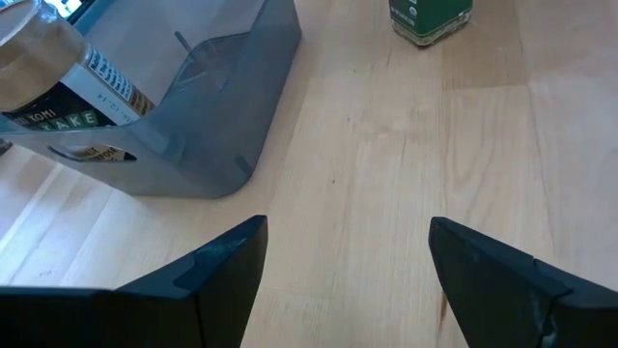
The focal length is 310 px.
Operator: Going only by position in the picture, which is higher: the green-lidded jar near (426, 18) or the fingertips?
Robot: the green-lidded jar near (426, 18)
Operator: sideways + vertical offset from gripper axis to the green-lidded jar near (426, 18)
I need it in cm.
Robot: right 6.7cm, then up 8.4cm
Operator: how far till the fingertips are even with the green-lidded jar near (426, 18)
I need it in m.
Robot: around 0.136m
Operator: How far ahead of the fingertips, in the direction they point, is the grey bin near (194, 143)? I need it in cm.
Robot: around 6.2cm
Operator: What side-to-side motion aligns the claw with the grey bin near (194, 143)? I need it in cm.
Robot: left 7.1cm
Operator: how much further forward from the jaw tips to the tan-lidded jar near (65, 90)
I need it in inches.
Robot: around 2.6in
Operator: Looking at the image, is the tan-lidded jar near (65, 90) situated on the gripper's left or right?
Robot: left
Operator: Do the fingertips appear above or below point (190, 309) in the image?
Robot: above
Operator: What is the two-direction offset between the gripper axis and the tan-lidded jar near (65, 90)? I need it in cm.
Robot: left 13.5cm, then up 4.3cm
